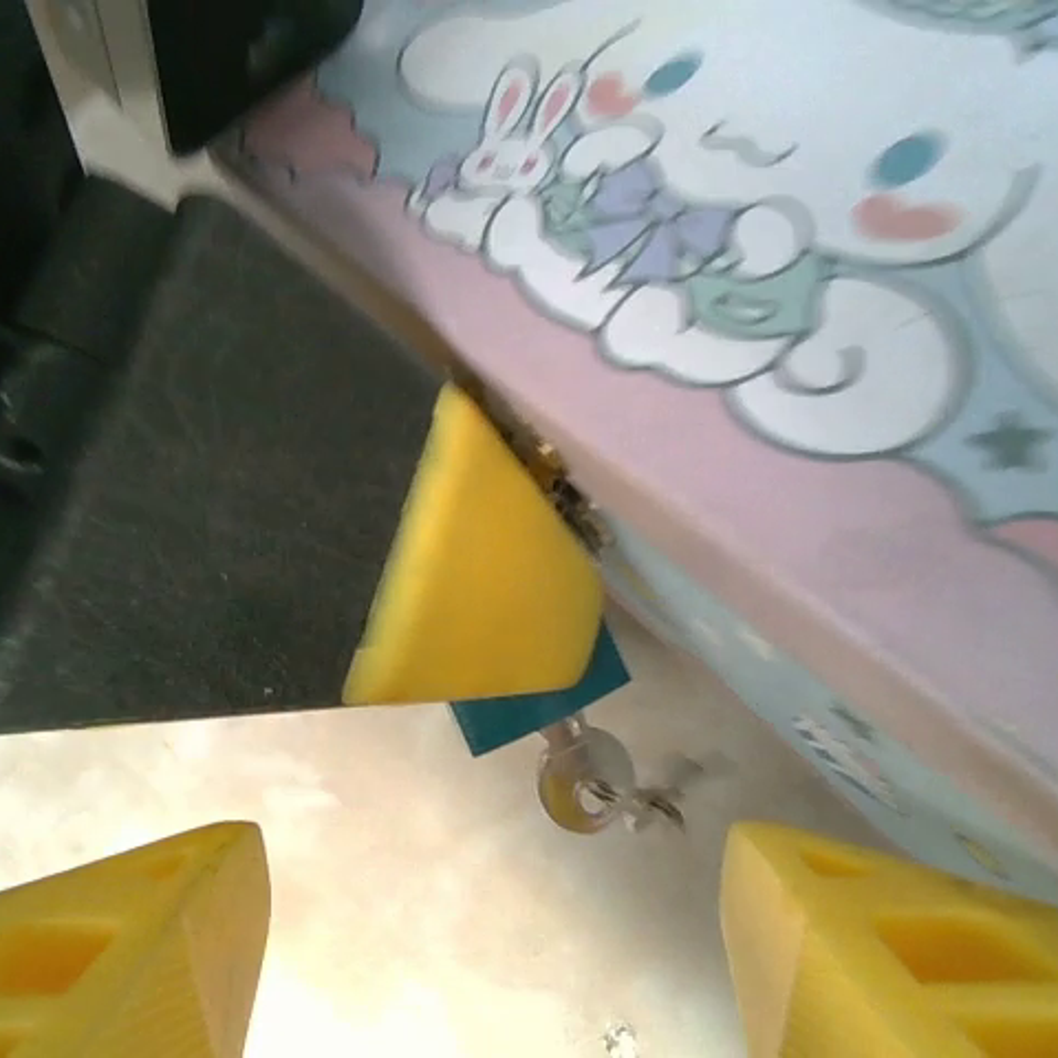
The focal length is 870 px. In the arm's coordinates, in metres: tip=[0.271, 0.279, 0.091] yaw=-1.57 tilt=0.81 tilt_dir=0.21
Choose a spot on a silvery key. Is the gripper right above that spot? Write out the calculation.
Silvery key: at (587, 785)
Where the gripper would land: (582, 856)
Error right in the picture ≈ 0.007 m
Error up in the picture ≈ 0.010 m
Picture right, in the arm's axes = (cos(yaw), sin(yaw)) = (cos(-1.57), sin(-1.57)) = (0.001, -1.000)
Picture up, in the arm's axes = (-sin(yaw), cos(yaw)) = (1.000, 0.001)
Move = error right × picture right + error up × picture up = 0.007 × (0.001, -1.000) + 0.010 × (1.000, 0.001) = (0.010, -0.007) m
Target = tip + move = (0.271, 0.279) + (0.010, -0.007) = (0.281, 0.272) m
Distance to move = √(0.010² + (-0.007)²) = 0.012 m
Lined up (within 0.02 m)? 0.012 < 0.02, so yes
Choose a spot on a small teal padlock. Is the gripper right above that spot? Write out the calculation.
Small teal padlock: at (536, 702)
Where the gripper would land: (582, 856)
Error right in the picture ≈ 0.002 m
Error up in the picture ≈ 0.020 m
Picture right, in the arm's axes = (cos(yaw), sin(yaw)) = (cos(-1.57), sin(-1.57)) = (0.001, -1.000)
Picture up, in the arm's axes = (-sin(yaw), cos(yaw)) = (1.000, 0.001)
Move = error right × picture right + error up × picture up = 0.002 × (0.001, -1.000) + 0.020 × (1.000, 0.001) = (0.020, -0.002) m
Target = tip + move = (0.271, 0.279) + (0.020, -0.002) = (0.291, 0.277) m
Distance to move = √(0.020² + (-0.002)²) = 0.02010 m
Lined up (within 0.02 m)? 0.02010 ≥ 0.02, so no
